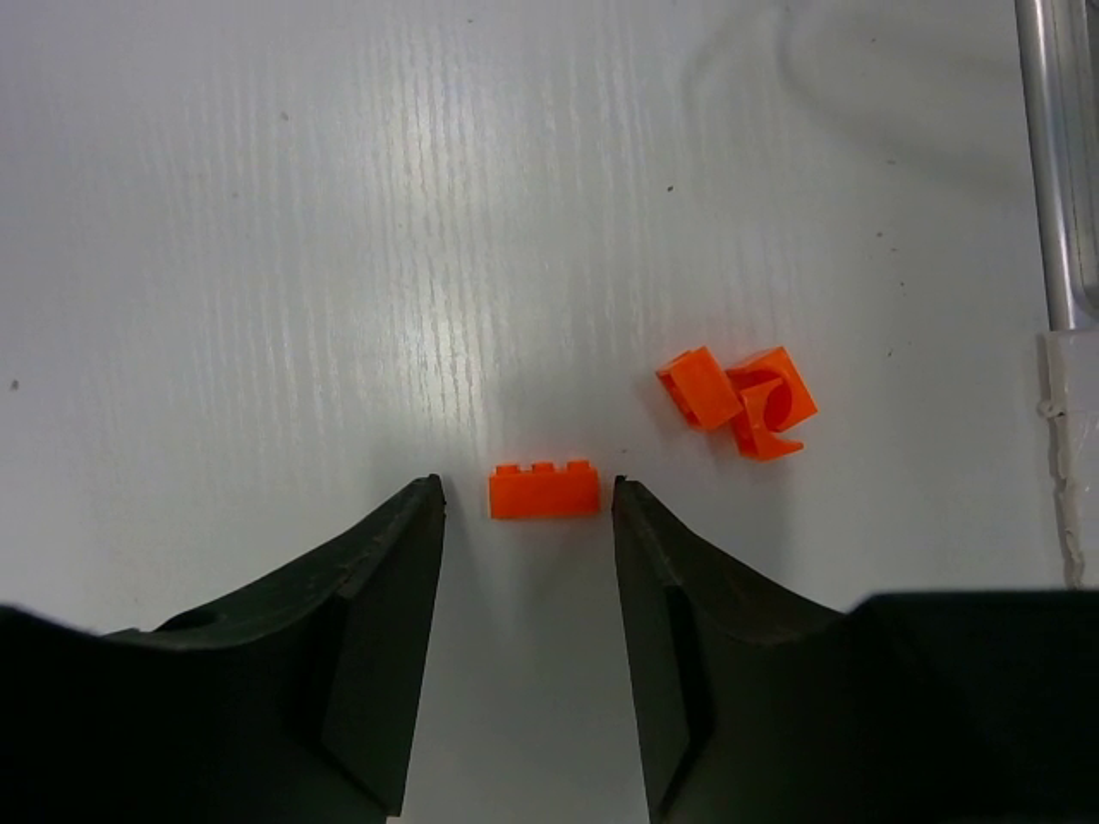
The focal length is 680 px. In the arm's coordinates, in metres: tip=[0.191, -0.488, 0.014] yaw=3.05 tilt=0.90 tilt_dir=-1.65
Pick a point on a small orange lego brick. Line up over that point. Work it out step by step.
Small orange lego brick: at (546, 490)
Going straight down, the gripper lands at: (525, 496)
Offset right in the picture: about 0.005 m
Offset up in the picture: about 0.001 m
Picture right, in the arm's axes = (cos(yaw), sin(yaw)) = (cos(3.05), sin(3.05)) = (-0.996, 0.091)
Picture up, in the arm's axes = (-sin(yaw), cos(yaw)) = (-0.091, -0.996)
Move = offset right * picture right + offset up * picture up = 0.005 * (-0.996, 0.091) + 0.001 * (-0.091, -0.996) = (-0.005, -0.001) m
Target = tip + move = (0.191, -0.488) + (-0.005, -0.001) = (0.186, -0.489) m
Length of the move = sqrt((-0.005)^2 + (-0.001)^2) = 0.005 m
Lined up before moving (within 0.02 m)? 0.005 < 0.02, so yes
